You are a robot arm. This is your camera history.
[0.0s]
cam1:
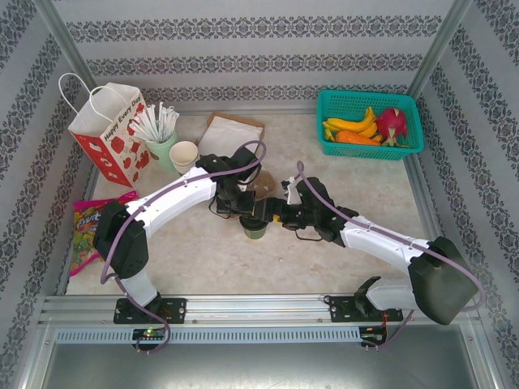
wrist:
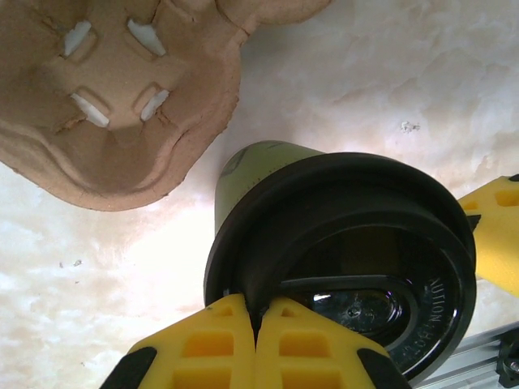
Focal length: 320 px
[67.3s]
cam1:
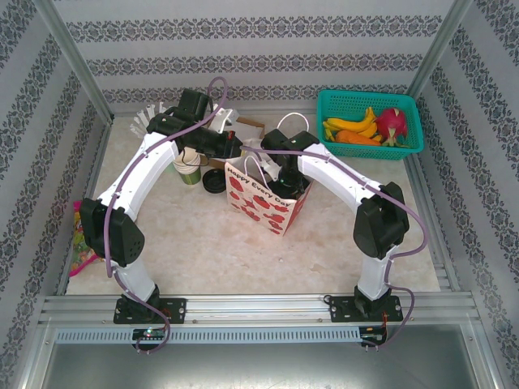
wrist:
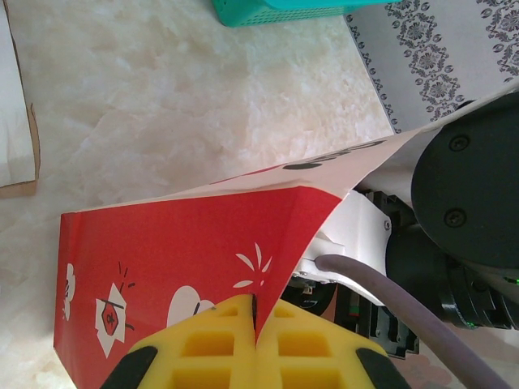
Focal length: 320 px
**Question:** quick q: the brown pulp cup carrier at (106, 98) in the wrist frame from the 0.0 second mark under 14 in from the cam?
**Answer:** Yes.

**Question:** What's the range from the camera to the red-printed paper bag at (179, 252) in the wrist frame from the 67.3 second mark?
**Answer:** Roughly 5.0 in from the viewpoint.

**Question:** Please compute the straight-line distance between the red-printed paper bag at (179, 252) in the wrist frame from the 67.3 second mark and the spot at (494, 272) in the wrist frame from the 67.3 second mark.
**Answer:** About 4.2 in apart.

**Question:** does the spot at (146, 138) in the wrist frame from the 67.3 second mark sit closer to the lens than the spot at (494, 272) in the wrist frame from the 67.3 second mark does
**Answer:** No.

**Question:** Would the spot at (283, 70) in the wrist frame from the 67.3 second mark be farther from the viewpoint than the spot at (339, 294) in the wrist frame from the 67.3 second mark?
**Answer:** Yes.

